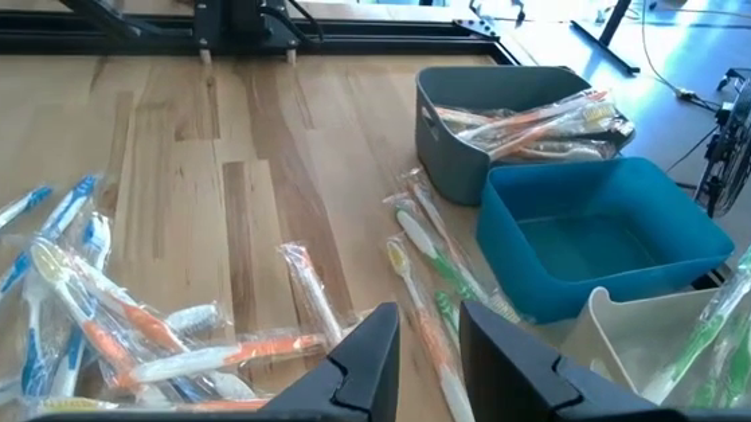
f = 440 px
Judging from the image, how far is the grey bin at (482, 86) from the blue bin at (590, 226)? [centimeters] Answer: 19.0 cm.
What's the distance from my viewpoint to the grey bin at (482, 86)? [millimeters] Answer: 481 mm.
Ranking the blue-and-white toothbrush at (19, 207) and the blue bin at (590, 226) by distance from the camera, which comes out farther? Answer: The blue bin.
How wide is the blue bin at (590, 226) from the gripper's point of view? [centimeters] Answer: 19.4 cm.
